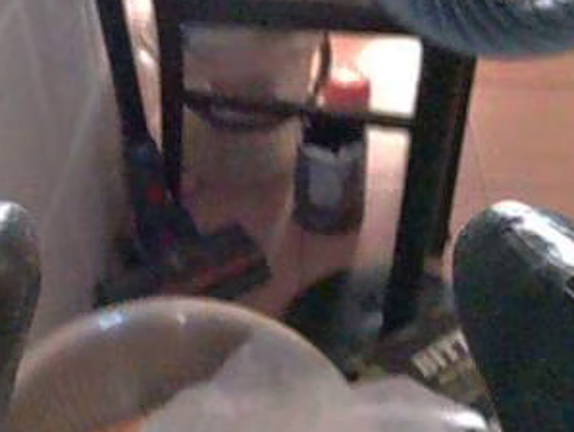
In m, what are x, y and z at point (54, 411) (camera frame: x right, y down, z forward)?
(-0.176, 0.149, 0.582)

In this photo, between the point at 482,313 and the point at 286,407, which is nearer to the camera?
the point at 482,313

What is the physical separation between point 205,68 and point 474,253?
892 mm

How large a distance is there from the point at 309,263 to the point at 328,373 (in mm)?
528

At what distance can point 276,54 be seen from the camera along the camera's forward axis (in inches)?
38.01

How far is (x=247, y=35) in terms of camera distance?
93.2 cm

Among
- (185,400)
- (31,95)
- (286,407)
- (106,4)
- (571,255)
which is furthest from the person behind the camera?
(106,4)

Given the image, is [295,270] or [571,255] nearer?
[571,255]

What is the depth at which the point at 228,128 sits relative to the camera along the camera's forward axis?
3.384 feet

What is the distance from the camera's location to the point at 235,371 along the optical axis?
57.4 centimetres

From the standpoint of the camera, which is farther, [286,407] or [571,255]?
[286,407]

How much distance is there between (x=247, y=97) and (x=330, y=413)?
22.90 inches

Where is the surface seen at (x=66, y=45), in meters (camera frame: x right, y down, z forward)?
(-0.229, -0.178, 0.796)

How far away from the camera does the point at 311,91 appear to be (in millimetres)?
1067

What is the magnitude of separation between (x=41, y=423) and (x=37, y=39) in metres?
0.36

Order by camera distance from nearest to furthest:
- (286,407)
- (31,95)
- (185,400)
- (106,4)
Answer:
(286,407) < (185,400) < (31,95) < (106,4)

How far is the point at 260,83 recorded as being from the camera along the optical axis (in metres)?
0.99

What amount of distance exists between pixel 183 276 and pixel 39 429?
419 mm

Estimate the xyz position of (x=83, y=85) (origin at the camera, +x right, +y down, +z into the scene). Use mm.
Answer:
(-228, -146, 860)

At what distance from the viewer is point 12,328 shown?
88mm

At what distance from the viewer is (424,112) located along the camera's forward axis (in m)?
0.72

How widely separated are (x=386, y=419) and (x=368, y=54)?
920 millimetres

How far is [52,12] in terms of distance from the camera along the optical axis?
75.3cm
